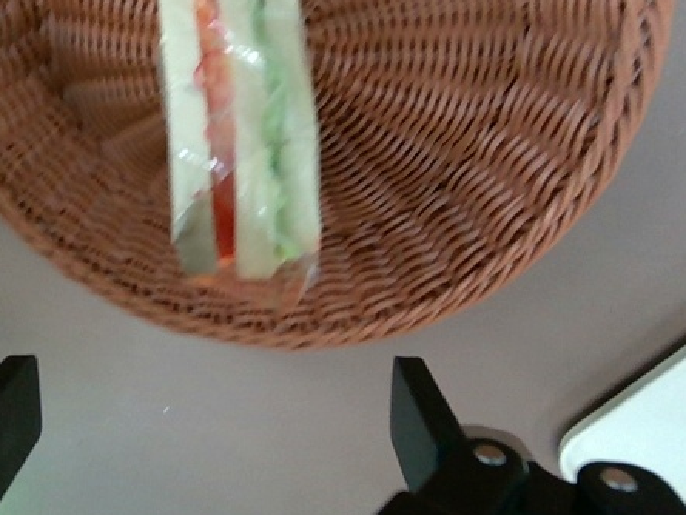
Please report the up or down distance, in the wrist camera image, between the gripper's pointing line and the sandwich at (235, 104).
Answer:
up 69 millimeters
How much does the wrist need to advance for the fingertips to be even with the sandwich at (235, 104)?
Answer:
44 millimeters
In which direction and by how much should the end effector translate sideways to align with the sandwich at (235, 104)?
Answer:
right 3 millimeters
